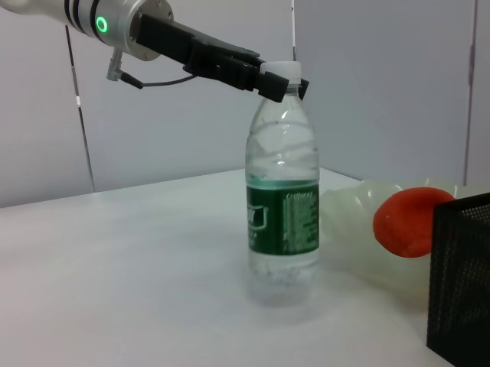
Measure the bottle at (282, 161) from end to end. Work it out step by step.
True size ≈ 21.2 cm
Edge pixels: (282, 62), (282, 304)
Size in pixels = 304 − 62 = 242 px
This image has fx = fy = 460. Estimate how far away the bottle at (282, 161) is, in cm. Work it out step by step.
Distance from the camera = focal length × true size / size in pixels = 460 × 21.2 / 242 = 40.3 cm
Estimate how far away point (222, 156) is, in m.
0.90
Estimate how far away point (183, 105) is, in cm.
85.1
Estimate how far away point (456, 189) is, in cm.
53.9
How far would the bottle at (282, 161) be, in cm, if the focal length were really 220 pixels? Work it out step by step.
Distance from the camera = focal length × true size / size in pixels = 220 × 21.2 / 242 = 19.3 cm
